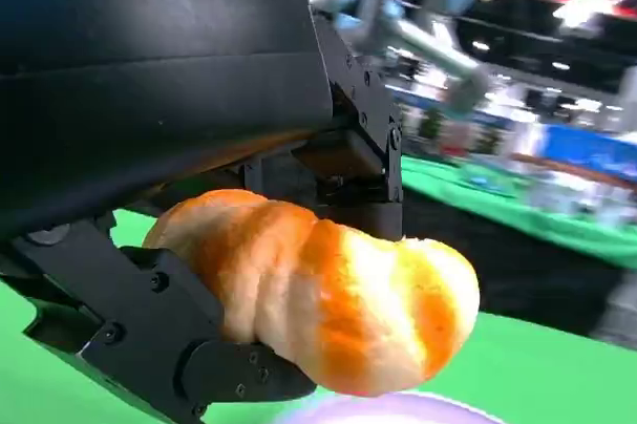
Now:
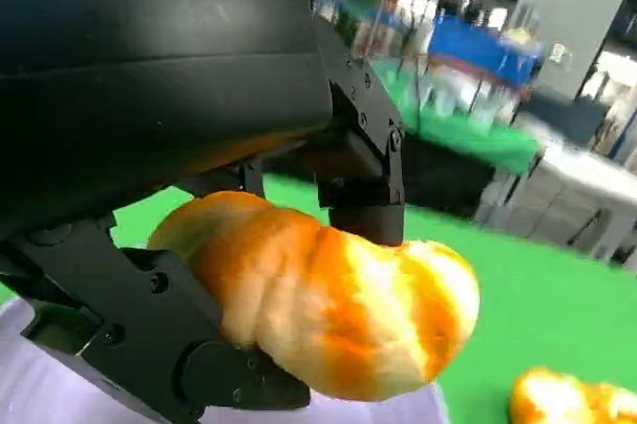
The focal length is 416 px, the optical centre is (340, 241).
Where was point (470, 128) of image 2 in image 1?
[593, 227]
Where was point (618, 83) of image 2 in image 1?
out of view
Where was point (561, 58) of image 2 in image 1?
out of view
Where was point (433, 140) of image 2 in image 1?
[552, 242]
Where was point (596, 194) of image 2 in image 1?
out of view
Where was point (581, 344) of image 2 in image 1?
out of view
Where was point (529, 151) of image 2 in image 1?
out of view
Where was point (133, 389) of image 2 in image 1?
on the gripper
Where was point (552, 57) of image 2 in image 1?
out of view
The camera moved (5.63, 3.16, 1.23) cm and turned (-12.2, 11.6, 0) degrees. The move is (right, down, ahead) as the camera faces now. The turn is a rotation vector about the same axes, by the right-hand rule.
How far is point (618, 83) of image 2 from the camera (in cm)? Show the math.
Match in image 1: out of view, so can't triangulate
Estimated depth ≈ 422.7 cm
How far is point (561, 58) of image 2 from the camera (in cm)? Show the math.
Match in image 1: out of view, so can't triangulate
Estimated depth ≈ 113.6 cm
